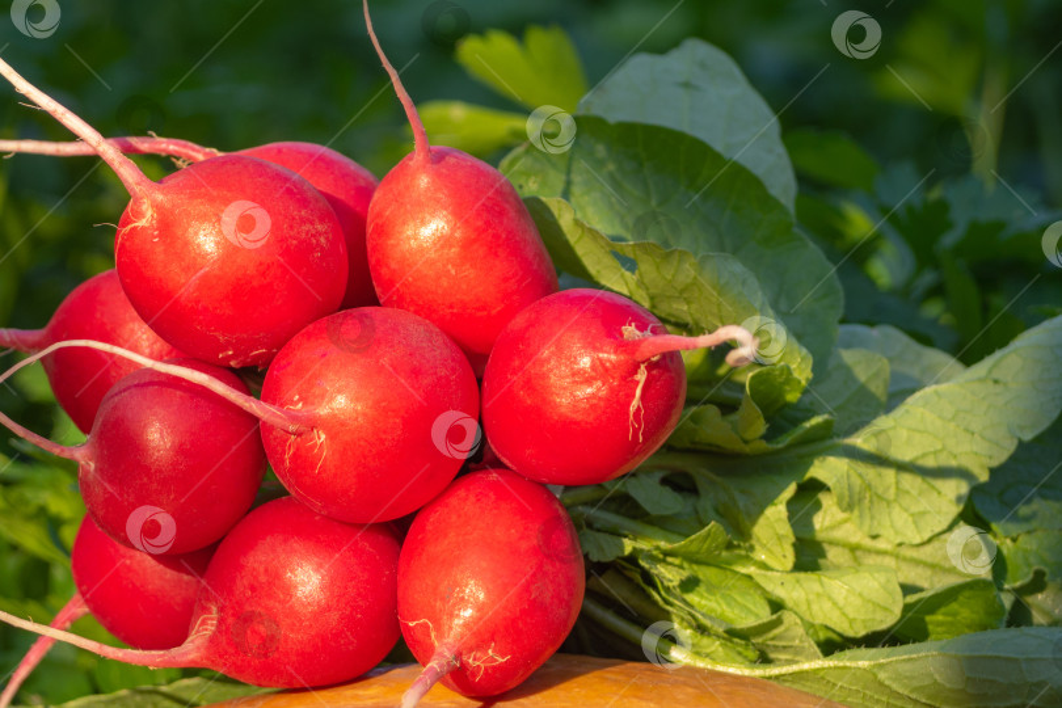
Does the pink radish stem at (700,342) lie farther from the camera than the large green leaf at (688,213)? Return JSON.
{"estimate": false}

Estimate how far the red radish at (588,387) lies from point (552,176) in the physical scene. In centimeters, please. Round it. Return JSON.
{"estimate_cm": 7}

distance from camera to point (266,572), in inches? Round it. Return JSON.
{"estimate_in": 9}

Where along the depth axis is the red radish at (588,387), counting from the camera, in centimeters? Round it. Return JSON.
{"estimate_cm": 21}

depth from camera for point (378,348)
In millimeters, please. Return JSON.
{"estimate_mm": 211}

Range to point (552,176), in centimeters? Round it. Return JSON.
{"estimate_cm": 27}

